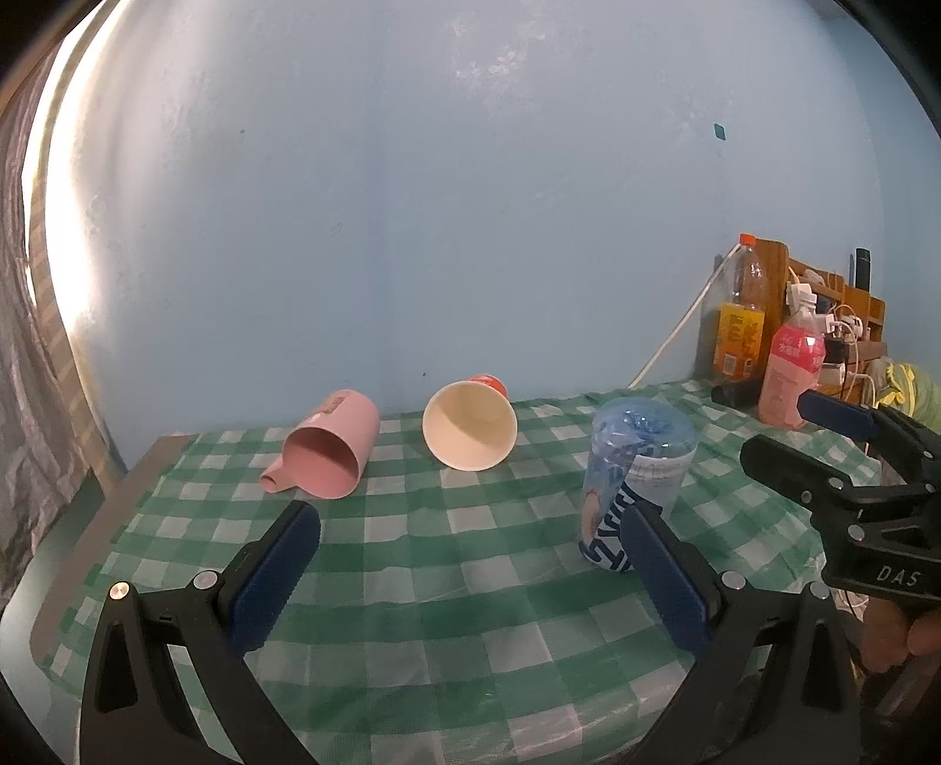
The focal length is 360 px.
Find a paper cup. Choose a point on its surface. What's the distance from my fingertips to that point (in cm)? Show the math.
Where the fingertips would meet: pixel (467, 490), depth ≈ 13.1 cm
Paper cup: pixel (469, 424), depth ≈ 38.9 cm
Ahead = object depth − fingertip depth = 38.9 − 13.1 = 25.8 cm
Right of the fingertips ≈ 0.2 cm
Down from the fingertips ≈ -0.4 cm
Total distance = √(ahead² + right² + down²) = √(25.8² + 0.2² + (-0.4)²) = 25.8 cm
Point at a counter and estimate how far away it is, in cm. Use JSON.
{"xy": [411, 588], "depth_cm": 21.5}
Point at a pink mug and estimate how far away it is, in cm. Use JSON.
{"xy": [327, 446], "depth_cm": 33.3}
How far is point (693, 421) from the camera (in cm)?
41.4
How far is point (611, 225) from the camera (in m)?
0.437
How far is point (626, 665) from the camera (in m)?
0.149
